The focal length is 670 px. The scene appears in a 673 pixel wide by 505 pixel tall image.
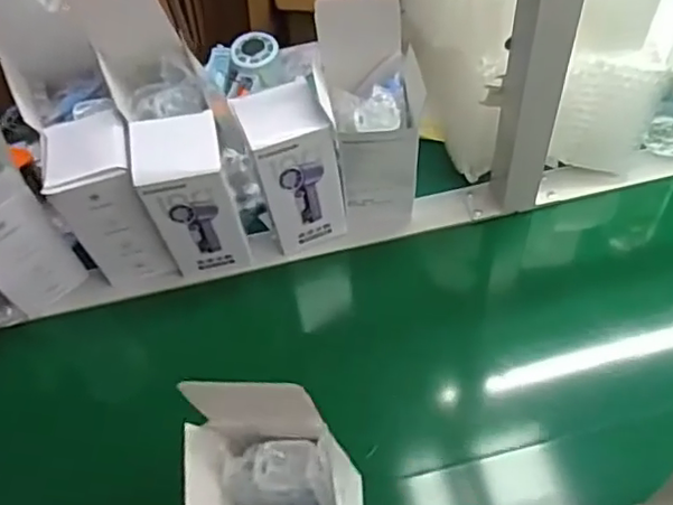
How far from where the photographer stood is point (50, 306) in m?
0.679

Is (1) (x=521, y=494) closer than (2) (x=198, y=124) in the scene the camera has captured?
No

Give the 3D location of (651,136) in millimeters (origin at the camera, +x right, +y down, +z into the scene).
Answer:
(355, -132, 730)

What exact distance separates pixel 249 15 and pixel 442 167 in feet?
3.267

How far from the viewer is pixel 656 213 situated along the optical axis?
82.3 centimetres

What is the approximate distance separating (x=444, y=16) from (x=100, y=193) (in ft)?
1.104

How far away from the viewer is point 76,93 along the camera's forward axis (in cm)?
62.4

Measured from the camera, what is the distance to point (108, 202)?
577mm

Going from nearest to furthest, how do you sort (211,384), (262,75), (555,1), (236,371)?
(211,384) → (555,1) → (262,75) → (236,371)

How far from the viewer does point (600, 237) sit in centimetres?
86.1

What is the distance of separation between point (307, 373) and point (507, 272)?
0.961 feet

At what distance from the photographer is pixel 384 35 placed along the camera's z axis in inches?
21.78

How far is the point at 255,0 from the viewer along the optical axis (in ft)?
5.048

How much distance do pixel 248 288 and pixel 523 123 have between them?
0.406 m

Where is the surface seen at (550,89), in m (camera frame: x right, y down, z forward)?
(0.185, -0.142, 0.561)

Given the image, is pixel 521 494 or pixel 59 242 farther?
pixel 521 494

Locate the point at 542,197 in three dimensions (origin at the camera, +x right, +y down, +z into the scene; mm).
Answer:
(220, -59, 700)

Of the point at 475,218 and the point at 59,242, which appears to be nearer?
the point at 59,242

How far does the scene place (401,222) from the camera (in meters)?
0.703

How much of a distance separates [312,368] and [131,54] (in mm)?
471

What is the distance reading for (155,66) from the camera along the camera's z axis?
1.934 feet

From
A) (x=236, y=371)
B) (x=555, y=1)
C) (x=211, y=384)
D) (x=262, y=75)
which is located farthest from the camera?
(x=236, y=371)

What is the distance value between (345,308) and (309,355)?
85 millimetres
